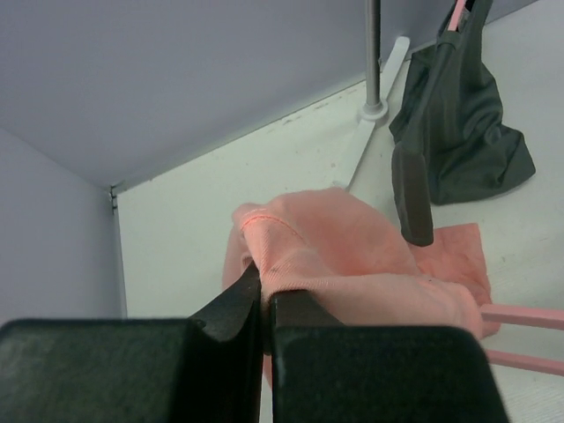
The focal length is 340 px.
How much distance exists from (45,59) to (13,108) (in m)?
0.124

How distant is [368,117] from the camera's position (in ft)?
2.119

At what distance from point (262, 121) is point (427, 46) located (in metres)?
0.381

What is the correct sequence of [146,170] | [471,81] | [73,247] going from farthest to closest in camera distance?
[146,170] > [73,247] > [471,81]

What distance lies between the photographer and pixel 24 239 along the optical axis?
0.560 m

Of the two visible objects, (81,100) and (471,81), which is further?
(81,100)

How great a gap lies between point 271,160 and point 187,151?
212 mm

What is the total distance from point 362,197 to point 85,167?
23.55 inches

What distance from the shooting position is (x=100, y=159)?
73.9 centimetres

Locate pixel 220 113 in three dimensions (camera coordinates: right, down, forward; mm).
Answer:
(-141, -213, 723)

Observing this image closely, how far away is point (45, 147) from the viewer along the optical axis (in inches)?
26.61

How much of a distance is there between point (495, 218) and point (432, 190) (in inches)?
4.08

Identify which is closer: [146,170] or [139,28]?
[139,28]

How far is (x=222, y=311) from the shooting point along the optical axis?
0.081 meters

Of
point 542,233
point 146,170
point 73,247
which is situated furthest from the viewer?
point 146,170

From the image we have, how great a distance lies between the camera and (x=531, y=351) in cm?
45.3

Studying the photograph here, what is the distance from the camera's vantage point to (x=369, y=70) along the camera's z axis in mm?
561

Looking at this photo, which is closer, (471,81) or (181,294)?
(471,81)

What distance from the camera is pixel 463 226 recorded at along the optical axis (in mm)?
539

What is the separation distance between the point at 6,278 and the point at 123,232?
245 millimetres

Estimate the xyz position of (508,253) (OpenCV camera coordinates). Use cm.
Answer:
(33.0, 5.9, 50.9)

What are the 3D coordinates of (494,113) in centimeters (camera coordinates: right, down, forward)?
(35.4, -17.2, 58.0)

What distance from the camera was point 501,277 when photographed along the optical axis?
1.635 ft
